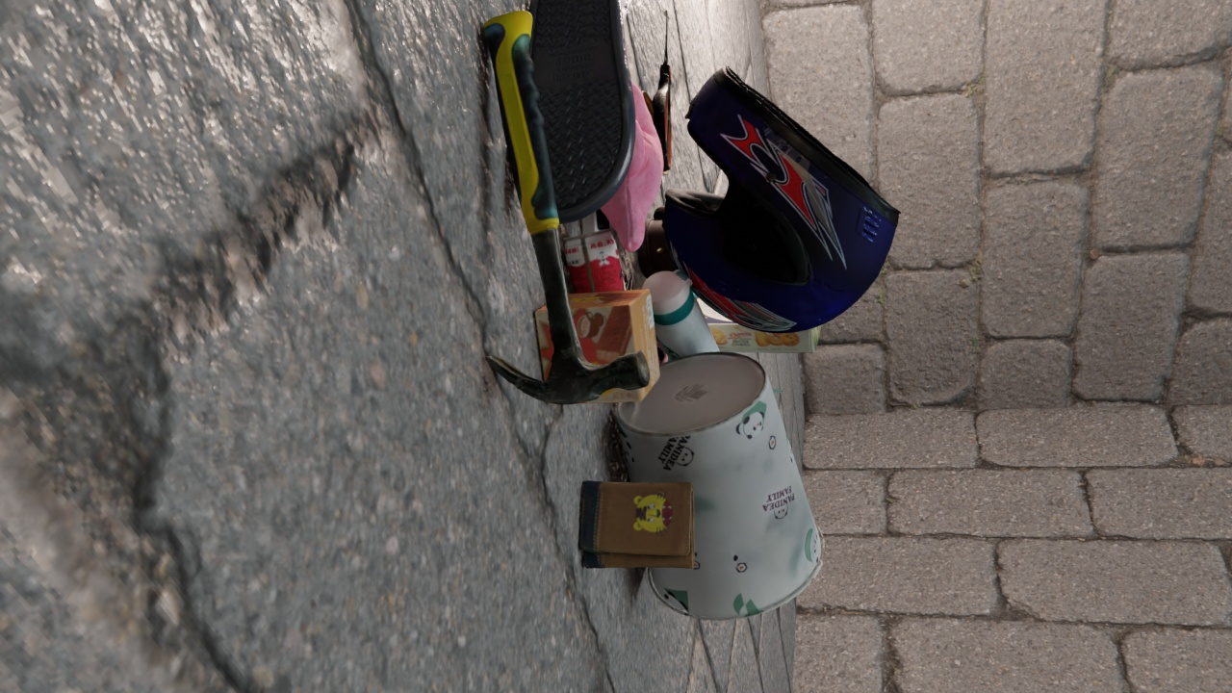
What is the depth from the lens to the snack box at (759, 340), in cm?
126.1
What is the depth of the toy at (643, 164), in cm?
91.6
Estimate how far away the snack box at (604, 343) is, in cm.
84.1
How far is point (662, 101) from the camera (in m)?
1.109
